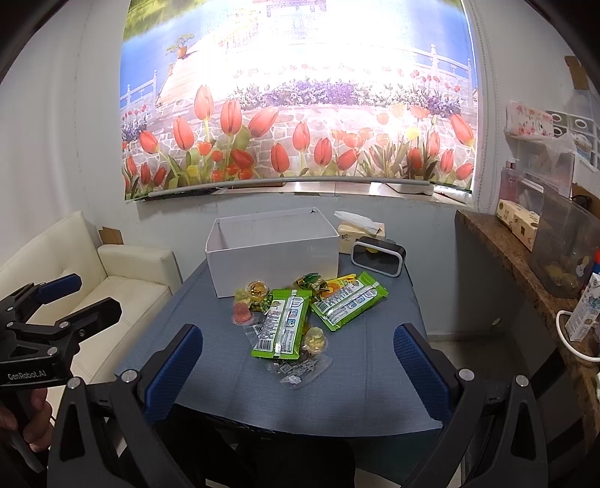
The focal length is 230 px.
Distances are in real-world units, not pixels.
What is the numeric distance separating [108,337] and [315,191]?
39.23 inches

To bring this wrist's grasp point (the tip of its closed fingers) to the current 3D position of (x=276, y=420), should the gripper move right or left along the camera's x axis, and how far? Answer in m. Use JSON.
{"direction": "left", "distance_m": 0.028}

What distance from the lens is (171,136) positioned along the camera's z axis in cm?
67.8

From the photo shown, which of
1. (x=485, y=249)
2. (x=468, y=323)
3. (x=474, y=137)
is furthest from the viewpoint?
(x=468, y=323)

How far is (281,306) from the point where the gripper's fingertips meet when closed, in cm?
29.0

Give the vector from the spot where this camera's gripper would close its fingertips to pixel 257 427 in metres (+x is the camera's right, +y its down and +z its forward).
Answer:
(-0.056, 0.201, 0.131)

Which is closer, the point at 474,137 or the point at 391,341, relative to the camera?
the point at 391,341

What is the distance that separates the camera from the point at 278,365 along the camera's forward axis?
347 millimetres

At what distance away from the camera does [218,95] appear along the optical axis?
59.9 cm

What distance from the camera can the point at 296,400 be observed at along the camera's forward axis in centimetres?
29.6

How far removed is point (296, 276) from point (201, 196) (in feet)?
1.908

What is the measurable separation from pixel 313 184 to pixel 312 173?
12.5cm

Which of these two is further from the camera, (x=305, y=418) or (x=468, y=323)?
(x=468, y=323)

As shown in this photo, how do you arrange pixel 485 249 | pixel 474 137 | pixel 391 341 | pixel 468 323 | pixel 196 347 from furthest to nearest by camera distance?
pixel 468 323, pixel 485 249, pixel 474 137, pixel 391 341, pixel 196 347

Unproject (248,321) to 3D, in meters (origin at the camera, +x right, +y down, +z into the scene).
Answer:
(-0.093, 0.122, 0.441)

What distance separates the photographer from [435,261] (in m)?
0.799

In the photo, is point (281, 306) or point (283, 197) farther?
point (283, 197)

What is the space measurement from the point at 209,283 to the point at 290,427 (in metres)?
0.404

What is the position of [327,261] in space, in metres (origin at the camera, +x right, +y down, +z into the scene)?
(0.071, 0.004, 0.511)

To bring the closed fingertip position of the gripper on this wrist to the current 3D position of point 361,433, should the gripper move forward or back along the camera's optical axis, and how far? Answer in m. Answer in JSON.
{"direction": "forward", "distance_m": 0.113}

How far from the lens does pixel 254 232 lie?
656mm

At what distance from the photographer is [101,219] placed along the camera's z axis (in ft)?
3.344

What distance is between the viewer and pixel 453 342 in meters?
0.973

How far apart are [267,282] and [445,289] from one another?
80.2cm

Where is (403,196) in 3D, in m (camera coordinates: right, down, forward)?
(0.378, -0.219, 0.725)

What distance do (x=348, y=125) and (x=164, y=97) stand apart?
26.75 inches

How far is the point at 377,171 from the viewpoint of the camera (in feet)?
2.319
